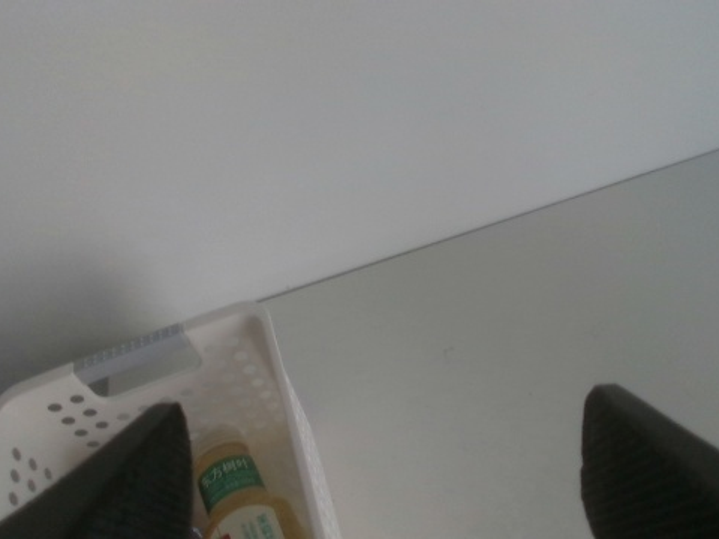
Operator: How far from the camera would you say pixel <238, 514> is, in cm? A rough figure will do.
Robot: 43 cm.
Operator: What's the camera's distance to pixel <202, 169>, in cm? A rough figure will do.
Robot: 50 cm.
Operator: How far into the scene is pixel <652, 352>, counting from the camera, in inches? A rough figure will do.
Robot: 20 in.
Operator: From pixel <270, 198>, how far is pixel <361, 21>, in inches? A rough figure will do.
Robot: 6 in.
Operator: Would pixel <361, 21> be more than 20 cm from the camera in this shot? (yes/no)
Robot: Yes.
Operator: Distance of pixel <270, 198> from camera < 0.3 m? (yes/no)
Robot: No.
